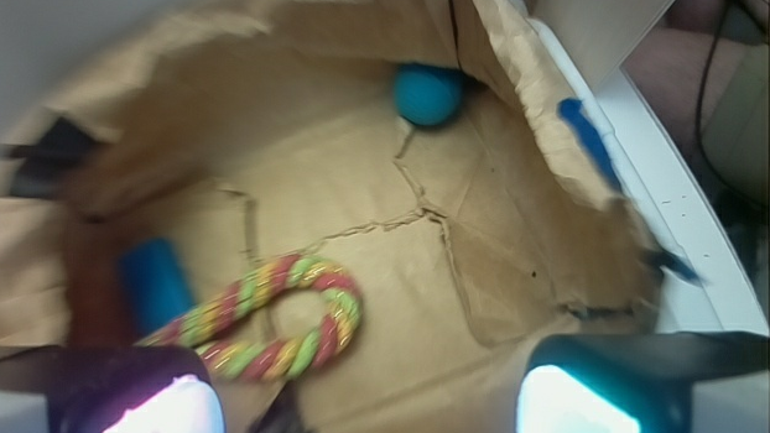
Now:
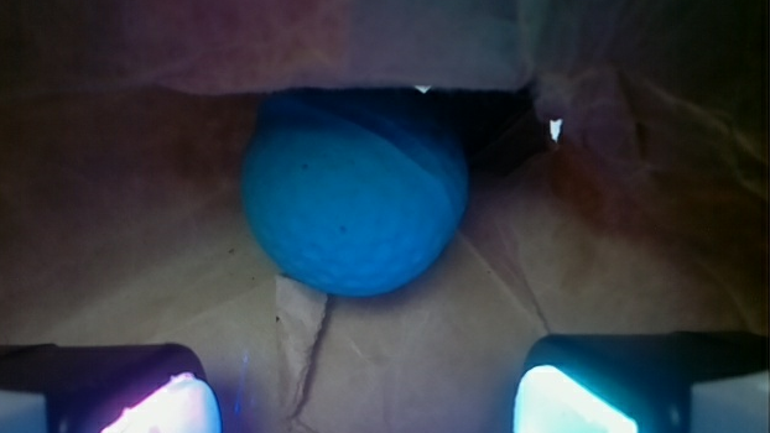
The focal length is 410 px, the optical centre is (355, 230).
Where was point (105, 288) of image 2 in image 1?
[342, 113]
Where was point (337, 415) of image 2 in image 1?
[410, 161]
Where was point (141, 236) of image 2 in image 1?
[355, 98]
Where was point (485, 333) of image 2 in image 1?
[465, 147]
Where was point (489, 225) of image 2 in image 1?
[475, 110]
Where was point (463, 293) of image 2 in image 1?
[461, 133]
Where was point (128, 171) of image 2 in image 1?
[356, 75]
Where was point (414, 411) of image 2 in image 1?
[435, 165]
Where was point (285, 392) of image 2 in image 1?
[395, 152]
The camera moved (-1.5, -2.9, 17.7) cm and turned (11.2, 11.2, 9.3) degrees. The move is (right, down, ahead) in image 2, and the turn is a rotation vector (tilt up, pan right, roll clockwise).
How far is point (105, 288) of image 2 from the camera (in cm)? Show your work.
In image 1: (342, 113)
Lens distortion: small
With the camera's turn undone = (342, 113) rotated by (-11.2, -11.2, -9.3) degrees = (250, 204)
Disparity in x = 250 - 105 = 145 px
Pixels from centre = 250 - 355 = -105 px
Depth = (focal length · move right - pixels from centre · move ahead) / disparity = (410 · (-1.5) - (-105) · 17.7) / 145 = (-615 - (-1858.5)) / 145 = 1243.5 / 145 = 8.6 cm
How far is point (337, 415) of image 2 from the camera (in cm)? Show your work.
In image 1: (410, 161)
Lens distortion: small
With the camera's turn undone = (410, 161) rotated by (-11.2, -11.2, -9.3) degrees = (324, 240)
Disparity in y = 240 - 415 = -175 px
Pixels from centre = 240 - 230 = 10 px
Depth = (focal length · move down - pixels from centre · move ahead) / disparity = (410 · (-2.9) - 10 · 17.7) / (-175) = (-1189 - 177) / (-175) = -1366 / (-175) = 7.8 cm
